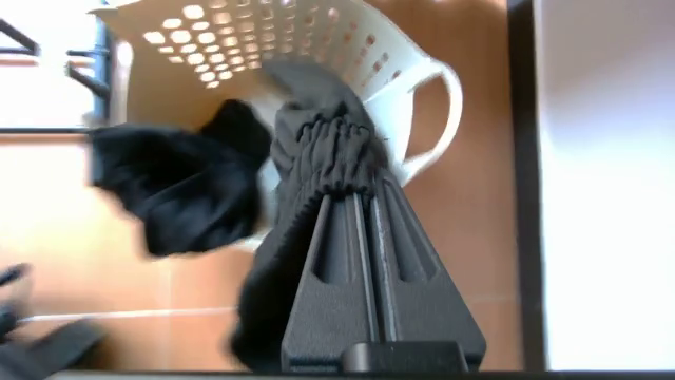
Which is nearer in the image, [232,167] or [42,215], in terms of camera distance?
[232,167]

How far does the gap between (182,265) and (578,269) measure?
2.785ft

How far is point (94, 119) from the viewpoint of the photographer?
709 mm

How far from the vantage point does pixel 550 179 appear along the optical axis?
79.9 cm

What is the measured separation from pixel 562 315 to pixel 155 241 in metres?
0.836

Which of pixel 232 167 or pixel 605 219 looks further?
pixel 605 219

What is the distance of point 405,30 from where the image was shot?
2.787 ft

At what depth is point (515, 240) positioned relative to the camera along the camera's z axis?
2.813ft

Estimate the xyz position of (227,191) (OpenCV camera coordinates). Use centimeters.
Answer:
(-14.4, 0.0, 45.0)

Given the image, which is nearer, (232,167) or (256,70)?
(232,167)

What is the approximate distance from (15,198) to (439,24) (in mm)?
1033

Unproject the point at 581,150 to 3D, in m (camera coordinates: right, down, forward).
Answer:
(0.519, -0.087, 0.718)

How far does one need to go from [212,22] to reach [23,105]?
505mm

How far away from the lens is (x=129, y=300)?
0.713m

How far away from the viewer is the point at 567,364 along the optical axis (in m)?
0.743

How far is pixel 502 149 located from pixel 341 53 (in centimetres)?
49.5

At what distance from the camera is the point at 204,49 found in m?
0.553

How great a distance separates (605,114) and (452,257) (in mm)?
430

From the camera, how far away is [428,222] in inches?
32.71

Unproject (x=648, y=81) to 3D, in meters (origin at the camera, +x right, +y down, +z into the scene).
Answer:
(0.545, -0.192, 0.591)

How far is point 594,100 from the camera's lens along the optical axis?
0.692m
